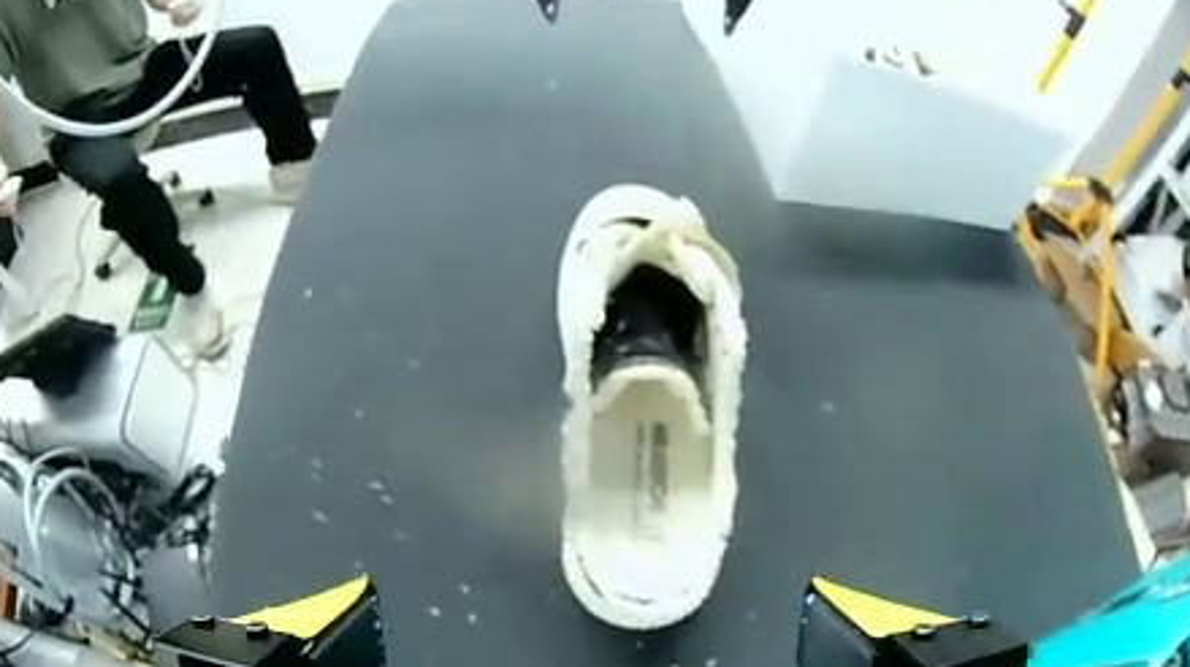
(1) Edge to edge, how wide is the sneaker? Answer in a sentence.
Solution: That'd be about 78 millimeters.
(2) distance from camera to the sneaker? Tell me briefly.
Solution: Estimated at 295 millimeters.
